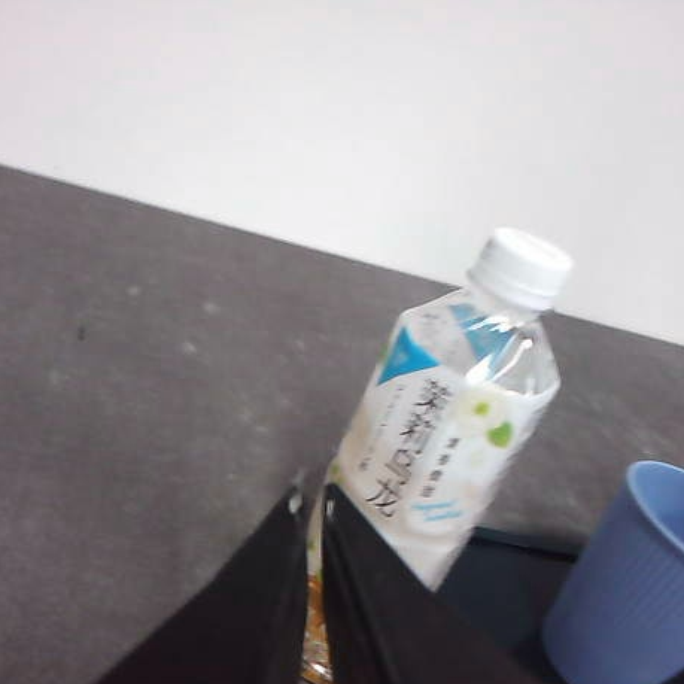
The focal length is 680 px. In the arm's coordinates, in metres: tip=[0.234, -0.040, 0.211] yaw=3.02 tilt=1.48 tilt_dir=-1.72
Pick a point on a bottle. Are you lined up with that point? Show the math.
Bottle: at (464, 380)
Where the gripper would land, going straight down: below the picture
Error right in the picture ≈ 0.056 m
Error up in the picture ≈ 0.103 m
Picture right, in the arm's axes = (cos(yaw), sin(yaw)) = (cos(3.02), sin(3.02)) = (-0.993, 0.121)
Picture up, in the arm's axes = (-sin(yaw), cos(yaw)) = (-0.121, -0.993)
Move = error right × picture right + error up × picture up = 0.056 × (-0.993, 0.121) + 0.103 × (-0.121, -0.993) = (-0.068, -0.096) m
New position = tip + move = (0.234, -0.040) + (-0.068, -0.096) = (0.166, -0.136) m
Length of the move = √((-0.068)² + (-0.096)²) = 0.118 m
Lined up (within 0.02 m)? 0.118 ≥ 0.02, so no
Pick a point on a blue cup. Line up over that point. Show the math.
Blue cup: at (677, 570)
Where the gripper would land, going straight down: below the picture
Error right in the picture ≈ 0.197 m
Error up in the picture ≈ 0.133 m
Picture right, in the arm's axes = (cos(yaw), sin(yaw)) = (cos(3.02), sin(3.02)) = (-0.993, 0.121)
Picture up, in the arm's axes = (-sin(yaw), cos(yaw)) = (-0.121, -0.993)
Move = error right × picture right + error up × picture up = 0.197 × (-0.993, 0.121) + 0.133 × (-0.121, -0.993) = (-0.212, -0.108) m
New position = tip + move = (0.234, -0.040) + (-0.212, -0.108) = (0.022, -0.148) m
Length of the move = √((-0.212)² + (-0.108)²) = 0.238 m
Lined up before the move (within 0.02 m)? 0.238 ≥ 0.02, so no
